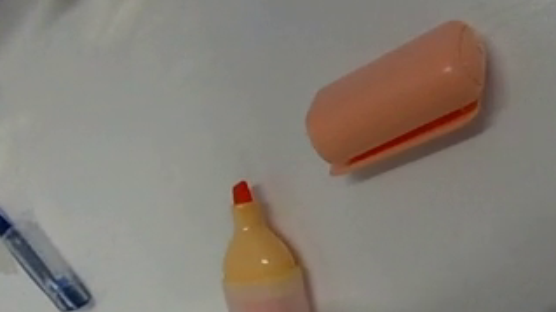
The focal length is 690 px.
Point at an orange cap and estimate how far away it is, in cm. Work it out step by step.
Position in the image: (420, 91)
Edge pixels: (315, 144), (485, 59)
Size in the image = sqrt((485 - 315)**2 + (144 - 59)**2) = 190 px
Real size ~ 4.2 cm
Distance = focal length * real size / size in the image = 690 * 4.2 / 190 = 15.3 cm
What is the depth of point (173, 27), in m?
0.190
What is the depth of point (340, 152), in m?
0.157
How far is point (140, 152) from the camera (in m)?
0.206
